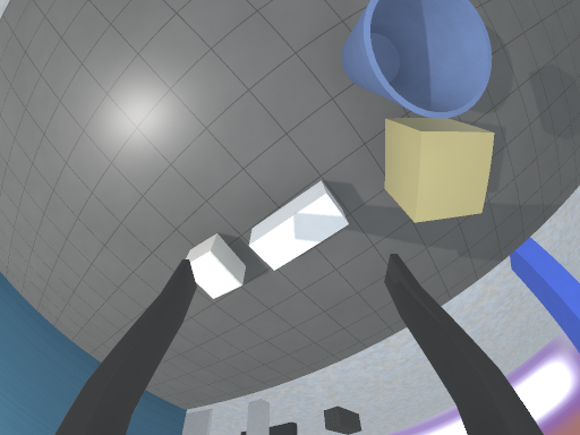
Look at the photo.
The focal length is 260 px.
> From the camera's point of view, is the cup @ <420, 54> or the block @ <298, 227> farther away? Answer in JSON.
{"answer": "block"}
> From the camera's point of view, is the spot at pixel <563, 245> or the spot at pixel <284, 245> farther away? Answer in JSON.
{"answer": "spot at pixel <563, 245>"}
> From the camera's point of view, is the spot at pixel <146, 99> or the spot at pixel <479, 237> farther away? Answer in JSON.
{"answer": "spot at pixel <479, 237>"}
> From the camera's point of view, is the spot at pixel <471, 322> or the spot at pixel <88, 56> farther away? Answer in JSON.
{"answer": "spot at pixel <471, 322>"}
